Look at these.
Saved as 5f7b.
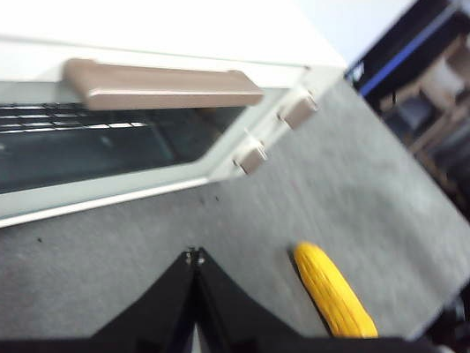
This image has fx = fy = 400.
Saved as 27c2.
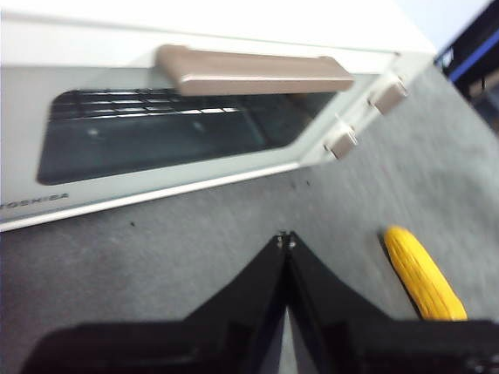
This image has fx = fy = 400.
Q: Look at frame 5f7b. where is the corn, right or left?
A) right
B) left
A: A
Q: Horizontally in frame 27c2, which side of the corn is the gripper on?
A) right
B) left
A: B
